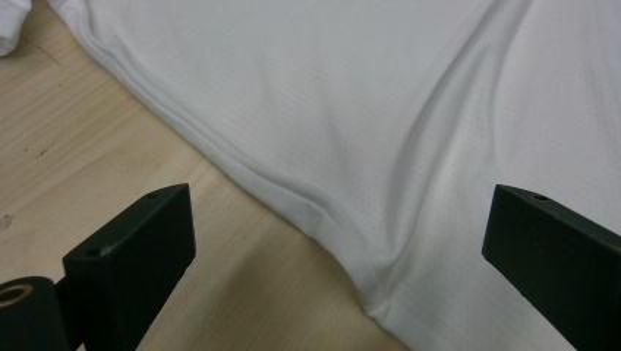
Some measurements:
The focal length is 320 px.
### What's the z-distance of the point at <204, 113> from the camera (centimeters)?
Approximately 14.4 cm.

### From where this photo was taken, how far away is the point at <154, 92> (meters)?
Around 0.148 m.

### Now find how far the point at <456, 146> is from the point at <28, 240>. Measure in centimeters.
roughly 17.7 cm

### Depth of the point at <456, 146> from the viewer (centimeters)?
13.8 cm.

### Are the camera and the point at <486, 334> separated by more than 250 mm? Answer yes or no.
no

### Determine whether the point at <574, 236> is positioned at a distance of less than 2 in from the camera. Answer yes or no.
no

